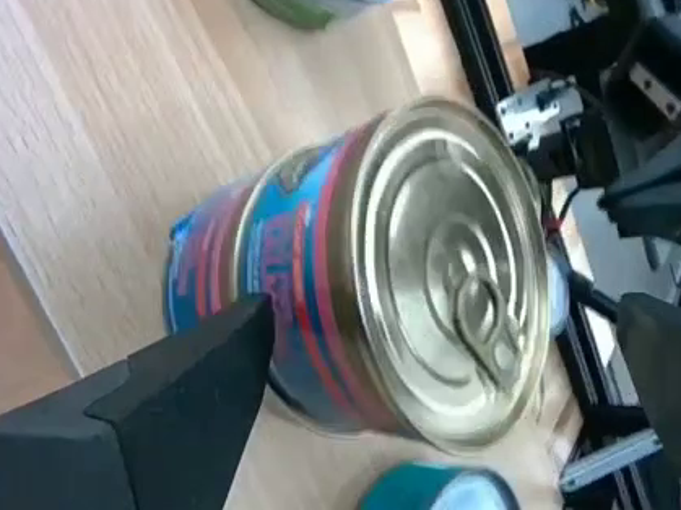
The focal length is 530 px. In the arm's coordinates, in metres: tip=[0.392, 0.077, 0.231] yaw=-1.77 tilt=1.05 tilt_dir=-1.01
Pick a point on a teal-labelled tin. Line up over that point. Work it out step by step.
Teal-labelled tin: pixel (420, 486)
Going straight down, the gripper lands at: (424, 316)
Gap right in the picture ≈ 0.080 m
Gap up in the picture ≈ -0.051 m
Picture right, in the arm's axes = (cos(yaw), sin(yaw)) = (cos(-1.77), sin(-1.77)) = (-0.198, -0.980)
Picture up, in the arm's axes = (-sin(yaw), cos(yaw)) = (0.980, -0.198)
Move = gap right * picture right + gap up * picture up = 0.080 * (-0.198, -0.980) + (-0.051) * (0.980, -0.198) = (-0.066, -0.068) m
Target = tip + move = (0.392, 0.077) + (-0.066, -0.068) = (0.326, 0.009) m
Distance to move = sqrt((-0.066)^2 + (-0.068)^2) = 0.095 m
Lined up already (within 0.02 m)? 0.095 >= 0.02, so no
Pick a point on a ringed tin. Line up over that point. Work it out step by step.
Ringed tin: pixel (381, 231)
Going straight down, the gripper lands at: (424, 316)
Gap right in the picture ≈ -0.013 m
Gap up in the picture ≈ 0.016 m
Picture right, in the arm's axes = (cos(yaw), sin(yaw)) = (cos(-1.77), sin(-1.77)) = (-0.198, -0.980)
Picture up, in the arm's axes = (-sin(yaw), cos(yaw)) = (0.980, -0.198)
Move = gap right * picture right + gap up * picture up = -0.013 * (-0.198, -0.980) + 0.016 * (0.980, -0.198) = (0.018, 0.010) m
Target = tip + move = (0.392, 0.077) + (0.018, 0.010) = (0.410, 0.087) m
Distance to move = sqrt(0.018^2 + 0.010^2) = 0.021 m
Lined up already (within 0.02 m)? 0.021 >= 0.02, so no
